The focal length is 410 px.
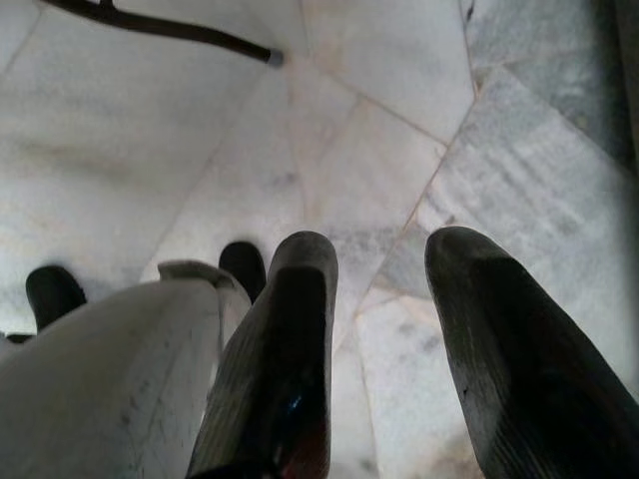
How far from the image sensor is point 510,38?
2.149 ft

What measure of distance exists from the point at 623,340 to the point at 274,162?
659mm

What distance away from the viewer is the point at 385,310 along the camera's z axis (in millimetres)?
652

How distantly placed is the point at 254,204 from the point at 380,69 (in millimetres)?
291

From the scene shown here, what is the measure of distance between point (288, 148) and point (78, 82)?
323mm

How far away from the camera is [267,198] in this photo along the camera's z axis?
630 mm

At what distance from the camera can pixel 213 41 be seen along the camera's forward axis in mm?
567

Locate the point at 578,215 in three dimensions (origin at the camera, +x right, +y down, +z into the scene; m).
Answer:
(0.428, -0.032, 0.670)

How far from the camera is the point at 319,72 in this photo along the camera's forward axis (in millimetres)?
630

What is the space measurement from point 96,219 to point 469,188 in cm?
58.1

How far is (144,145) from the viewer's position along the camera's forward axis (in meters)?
0.61

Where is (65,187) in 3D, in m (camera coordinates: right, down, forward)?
(-0.379, -0.070, 0.602)

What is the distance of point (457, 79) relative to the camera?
0.65 m

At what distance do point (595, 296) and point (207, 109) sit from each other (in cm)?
70.4

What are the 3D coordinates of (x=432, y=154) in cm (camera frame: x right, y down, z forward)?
(17.9, -12.7, 64.7)

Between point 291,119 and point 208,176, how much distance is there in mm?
154

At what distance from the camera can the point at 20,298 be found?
60.5 cm

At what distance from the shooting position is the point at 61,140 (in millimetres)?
601
